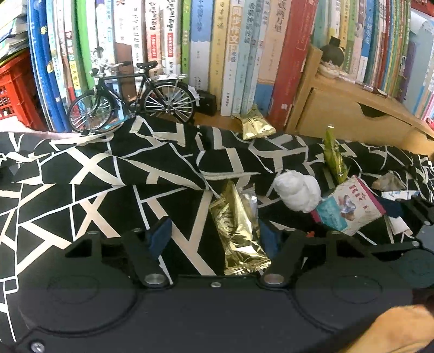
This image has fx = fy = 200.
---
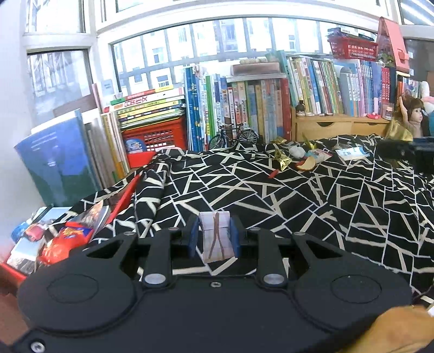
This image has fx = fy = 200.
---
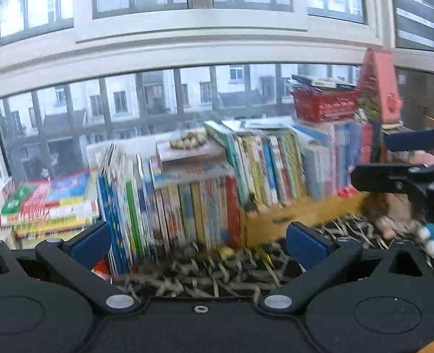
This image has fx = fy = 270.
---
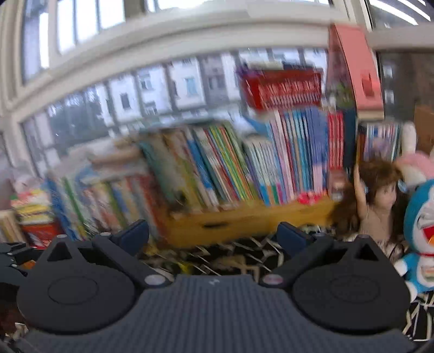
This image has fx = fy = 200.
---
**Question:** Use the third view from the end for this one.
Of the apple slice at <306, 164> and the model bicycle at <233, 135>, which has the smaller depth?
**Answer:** The apple slice

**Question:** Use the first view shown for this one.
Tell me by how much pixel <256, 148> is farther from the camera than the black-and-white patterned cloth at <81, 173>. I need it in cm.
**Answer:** 5.1 cm

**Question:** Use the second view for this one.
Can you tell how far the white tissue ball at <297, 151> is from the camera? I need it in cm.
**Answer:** 57.7 cm

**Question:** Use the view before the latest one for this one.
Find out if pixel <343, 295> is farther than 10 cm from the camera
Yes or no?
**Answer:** No

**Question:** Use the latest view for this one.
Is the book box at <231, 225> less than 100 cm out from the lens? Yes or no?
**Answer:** Yes

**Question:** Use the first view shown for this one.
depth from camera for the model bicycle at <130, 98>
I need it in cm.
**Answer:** 23.7 cm

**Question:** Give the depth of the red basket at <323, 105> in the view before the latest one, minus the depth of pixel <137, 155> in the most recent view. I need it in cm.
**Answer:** 26.3 cm

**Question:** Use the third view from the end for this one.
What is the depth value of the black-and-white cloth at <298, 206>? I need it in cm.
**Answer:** 39.6 cm

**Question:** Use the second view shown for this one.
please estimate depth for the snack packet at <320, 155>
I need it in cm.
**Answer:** 55.3 cm

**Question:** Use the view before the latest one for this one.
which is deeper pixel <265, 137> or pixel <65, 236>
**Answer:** Pixel <265, 137>

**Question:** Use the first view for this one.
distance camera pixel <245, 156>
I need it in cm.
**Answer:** 18.8 cm

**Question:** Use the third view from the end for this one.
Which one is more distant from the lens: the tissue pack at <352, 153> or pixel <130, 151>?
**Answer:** Pixel <130, 151>

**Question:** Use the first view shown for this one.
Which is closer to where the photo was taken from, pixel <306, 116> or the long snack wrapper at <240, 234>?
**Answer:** The long snack wrapper at <240, 234>

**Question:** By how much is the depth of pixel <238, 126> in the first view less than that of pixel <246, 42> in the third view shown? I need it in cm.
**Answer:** 46.0 cm

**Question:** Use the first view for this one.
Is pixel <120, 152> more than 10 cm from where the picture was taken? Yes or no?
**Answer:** Yes

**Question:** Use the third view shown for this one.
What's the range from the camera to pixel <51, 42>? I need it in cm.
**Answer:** 57.8 cm

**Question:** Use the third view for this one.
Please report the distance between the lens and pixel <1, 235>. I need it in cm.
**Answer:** 46.5 cm

